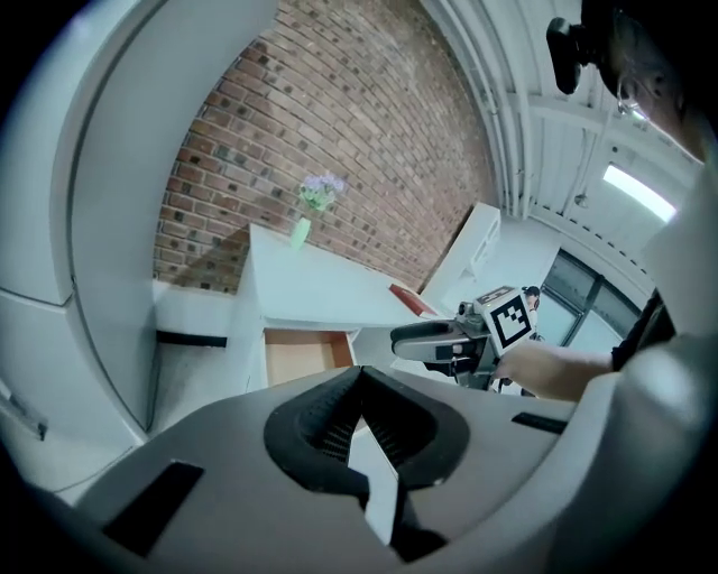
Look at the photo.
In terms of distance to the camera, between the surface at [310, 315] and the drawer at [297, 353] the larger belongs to the drawer at [297, 353].
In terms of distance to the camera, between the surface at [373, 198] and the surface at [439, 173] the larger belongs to the surface at [439, 173].
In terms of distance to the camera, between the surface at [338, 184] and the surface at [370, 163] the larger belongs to the surface at [370, 163].
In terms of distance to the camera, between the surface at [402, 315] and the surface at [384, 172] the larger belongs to the surface at [384, 172].
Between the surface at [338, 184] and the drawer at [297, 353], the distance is 66 cm.
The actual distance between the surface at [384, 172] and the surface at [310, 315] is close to 103 cm.
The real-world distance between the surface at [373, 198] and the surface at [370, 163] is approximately 22 cm.
